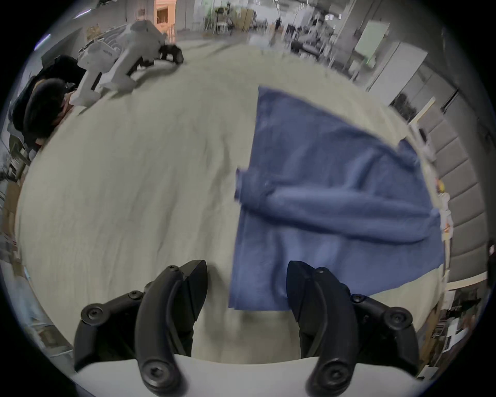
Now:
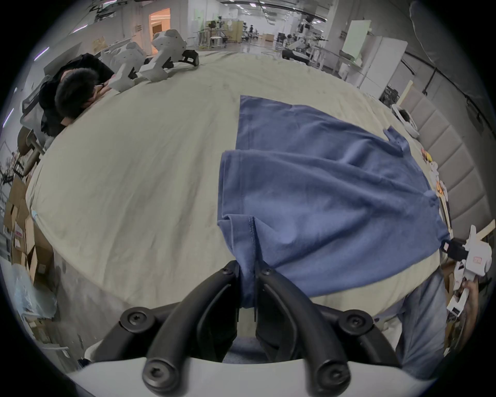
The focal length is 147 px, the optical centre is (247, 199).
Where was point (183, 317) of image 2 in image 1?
on the gripper
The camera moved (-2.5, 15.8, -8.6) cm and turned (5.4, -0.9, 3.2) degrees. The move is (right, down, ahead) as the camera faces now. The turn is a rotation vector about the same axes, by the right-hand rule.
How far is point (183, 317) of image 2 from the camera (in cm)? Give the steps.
Same point in image 1: it moves with the camera, so can't triangulate
Estimated depth ≈ 4.4 cm
